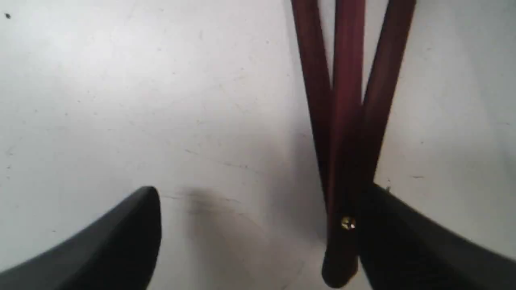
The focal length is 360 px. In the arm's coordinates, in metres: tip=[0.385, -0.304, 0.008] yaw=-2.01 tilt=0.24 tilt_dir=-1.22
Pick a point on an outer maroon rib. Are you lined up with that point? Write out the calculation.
Outer maroon rib: at (308, 31)
Where the gripper would land: (244, 179)
Error right in the image ≈ 0.028 m
Error up in the image ≈ 0.061 m
Image right, in the arm's axes = (cos(yaw), sin(yaw)) = (cos(-2.01), sin(-2.01)) = (-0.425, -0.905)
Image up, in the arm's axes = (-sin(yaw), cos(yaw)) = (0.905, -0.425)
Move = error right · image right + error up · image up = 0.028 · (-0.425, -0.905) + 0.061 · (0.905, -0.425) = (0.043, -0.051) m
Goal = tip + move = (0.385, -0.304) + (0.043, -0.051) = (0.428, -0.355) m
Distance to move = √(0.043² + (-0.051)²) = 0.067 m
Lined up (within 0.02 m)? 0.067 ≥ 0.02, so no
